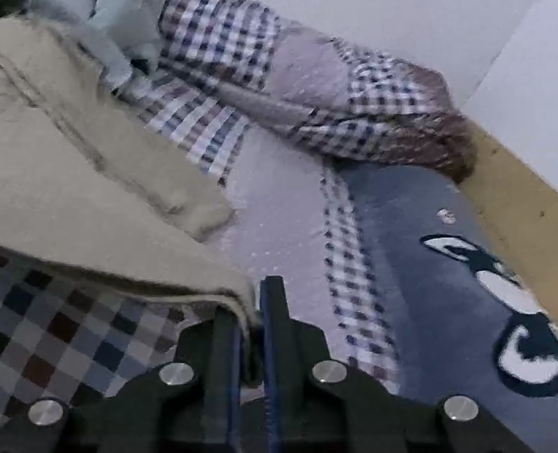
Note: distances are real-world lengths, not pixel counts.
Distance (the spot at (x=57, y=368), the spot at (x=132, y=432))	34 centimetres
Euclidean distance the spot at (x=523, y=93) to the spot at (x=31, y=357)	152 centimetres
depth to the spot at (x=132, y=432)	6 centimetres
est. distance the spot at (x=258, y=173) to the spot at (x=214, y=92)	32 centimetres
